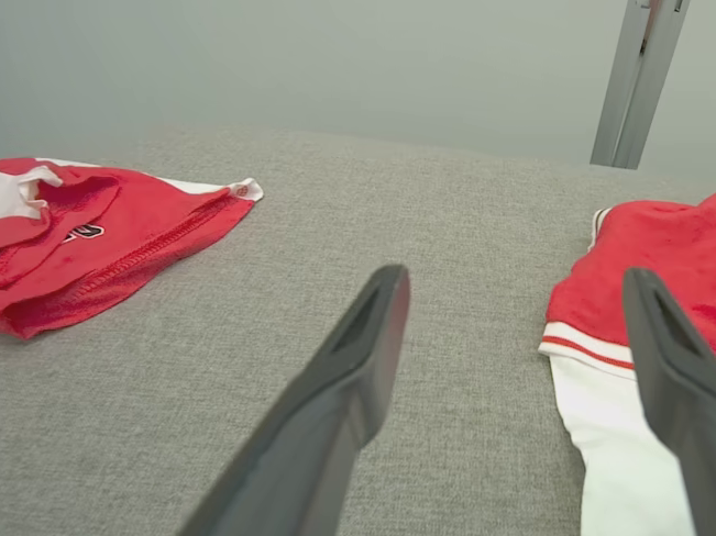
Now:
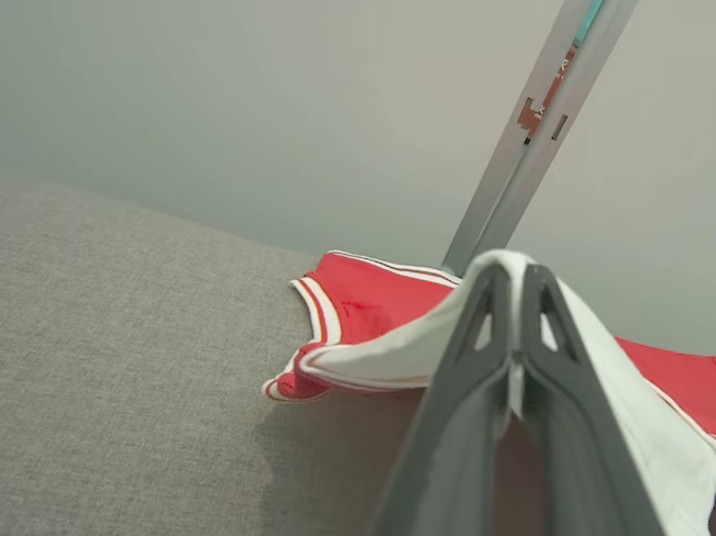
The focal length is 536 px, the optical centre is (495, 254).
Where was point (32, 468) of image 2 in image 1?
[315, 268]
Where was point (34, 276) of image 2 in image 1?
[282, 173]
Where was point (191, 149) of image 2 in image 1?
[360, 104]
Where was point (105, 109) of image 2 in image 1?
[290, 85]
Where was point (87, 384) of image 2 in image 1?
[335, 225]
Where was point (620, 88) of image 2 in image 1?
out of view
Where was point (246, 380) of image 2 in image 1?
[442, 217]
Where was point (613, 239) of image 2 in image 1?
out of view
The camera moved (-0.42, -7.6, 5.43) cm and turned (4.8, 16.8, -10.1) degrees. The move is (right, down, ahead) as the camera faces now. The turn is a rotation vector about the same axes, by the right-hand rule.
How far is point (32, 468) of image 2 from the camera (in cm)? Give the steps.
Match in image 1: (315, 268)
Lens distortion: too large to triangulate
Depth ≈ 19.5 cm
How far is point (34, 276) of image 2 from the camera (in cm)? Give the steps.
Match in image 1: (282, 173)
Lens distortion: too large to triangulate
Depth ≈ 27.5 cm
